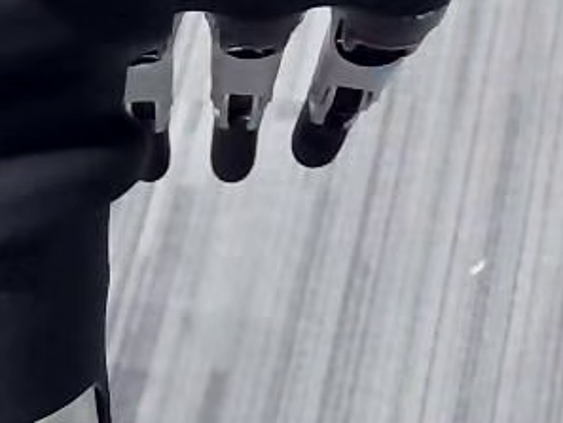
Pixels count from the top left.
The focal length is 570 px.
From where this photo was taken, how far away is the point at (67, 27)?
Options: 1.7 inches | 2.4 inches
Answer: 1.7 inches
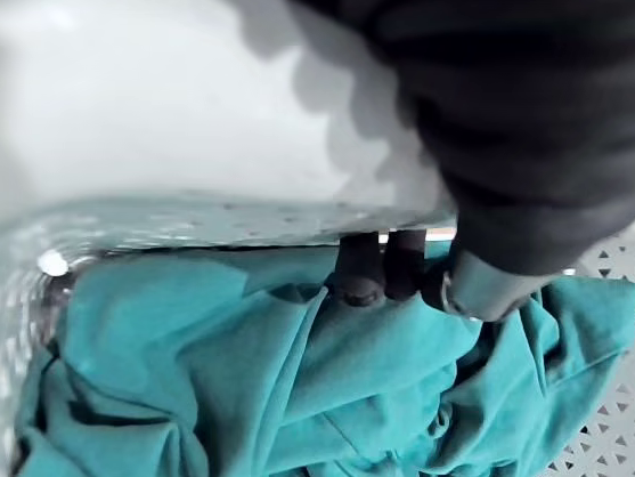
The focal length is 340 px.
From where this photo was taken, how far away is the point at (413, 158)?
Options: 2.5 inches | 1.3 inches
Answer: 2.5 inches
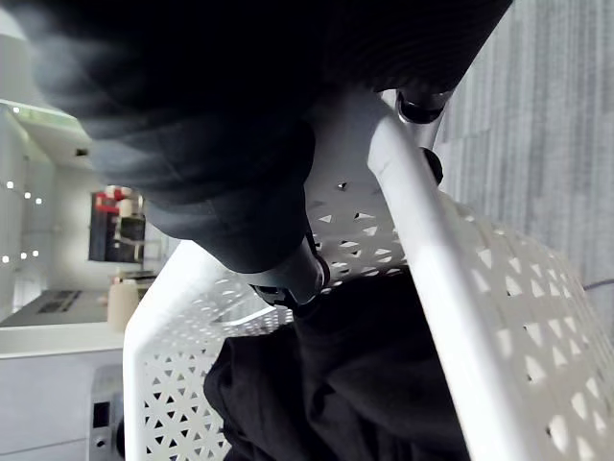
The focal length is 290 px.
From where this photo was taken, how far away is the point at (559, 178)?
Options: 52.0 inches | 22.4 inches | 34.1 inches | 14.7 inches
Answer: 22.4 inches
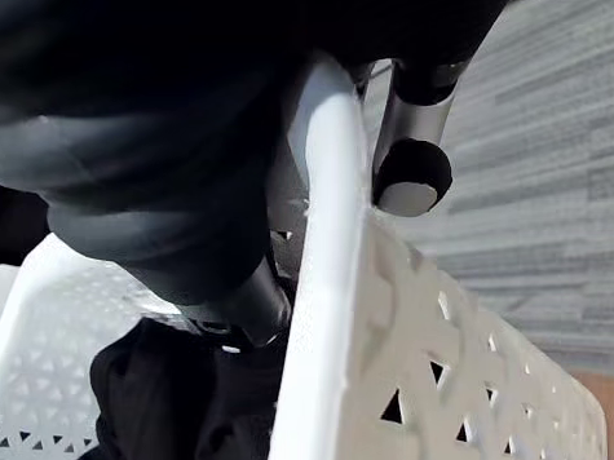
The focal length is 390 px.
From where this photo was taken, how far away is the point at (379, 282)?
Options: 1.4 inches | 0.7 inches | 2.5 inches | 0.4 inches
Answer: 2.5 inches
